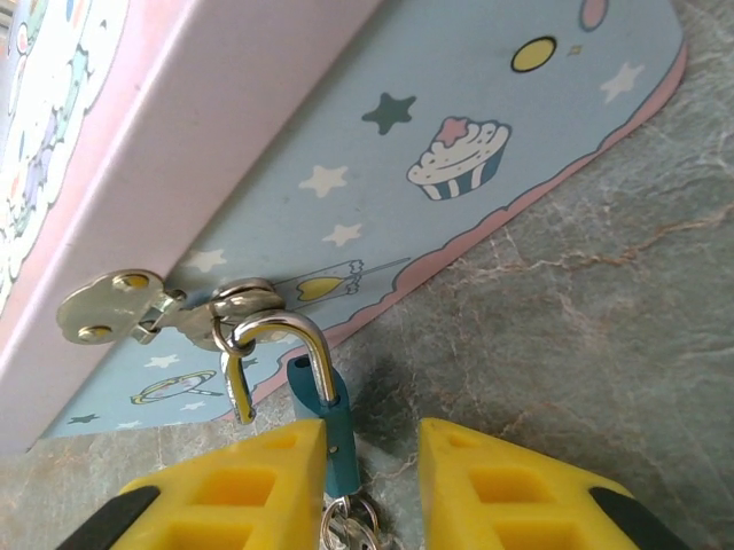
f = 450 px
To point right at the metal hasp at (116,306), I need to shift 4.1 centimeters to the left and 3.7 centimeters up.
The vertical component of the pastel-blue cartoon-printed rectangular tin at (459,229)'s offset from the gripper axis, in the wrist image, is 4.0 centimeters up.
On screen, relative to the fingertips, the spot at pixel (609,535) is lower.
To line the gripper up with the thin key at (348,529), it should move 0.6 centimeters to the left and 3.8 centimeters down.
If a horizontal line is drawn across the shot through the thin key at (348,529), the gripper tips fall above it.
